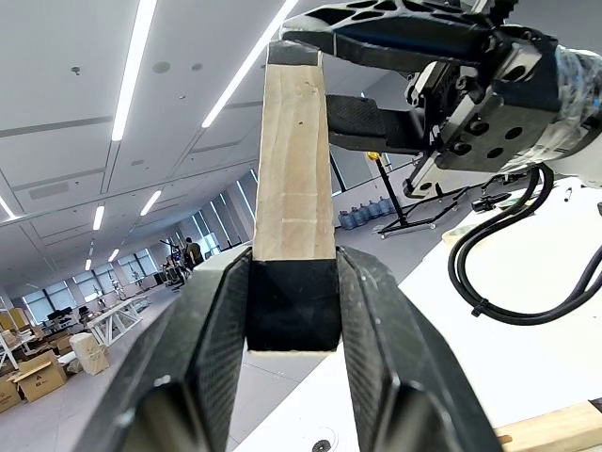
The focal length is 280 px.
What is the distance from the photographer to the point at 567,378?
358 millimetres

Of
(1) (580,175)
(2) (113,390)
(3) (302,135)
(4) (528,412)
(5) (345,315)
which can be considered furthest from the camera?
(4) (528,412)

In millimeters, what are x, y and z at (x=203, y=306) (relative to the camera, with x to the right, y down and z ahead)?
(-21, 14, 62)

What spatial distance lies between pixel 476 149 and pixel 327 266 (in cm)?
11.5

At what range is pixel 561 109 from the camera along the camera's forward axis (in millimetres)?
143

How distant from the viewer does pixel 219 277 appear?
7.0 centimetres

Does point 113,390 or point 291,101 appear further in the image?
point 291,101

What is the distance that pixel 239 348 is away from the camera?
7.8 cm

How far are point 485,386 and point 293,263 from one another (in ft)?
1.47

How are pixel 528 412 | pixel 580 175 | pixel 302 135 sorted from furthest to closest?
pixel 528 412 > pixel 580 175 > pixel 302 135

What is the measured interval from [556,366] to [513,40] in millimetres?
438

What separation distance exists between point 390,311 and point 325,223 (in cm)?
4.4

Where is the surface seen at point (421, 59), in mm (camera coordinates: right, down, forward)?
(50, -76, 119)

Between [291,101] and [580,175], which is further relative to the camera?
[580,175]

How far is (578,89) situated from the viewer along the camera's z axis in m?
0.15

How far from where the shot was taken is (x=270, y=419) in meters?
0.51

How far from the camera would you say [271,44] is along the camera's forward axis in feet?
0.40

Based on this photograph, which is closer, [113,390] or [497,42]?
[113,390]

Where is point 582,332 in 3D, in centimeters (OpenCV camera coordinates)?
(41.4, 13.5, 41.5)

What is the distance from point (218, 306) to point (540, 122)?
17.5 cm

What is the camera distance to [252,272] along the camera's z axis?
9.2 cm

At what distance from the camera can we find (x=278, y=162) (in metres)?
0.11

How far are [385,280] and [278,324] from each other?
3.6cm
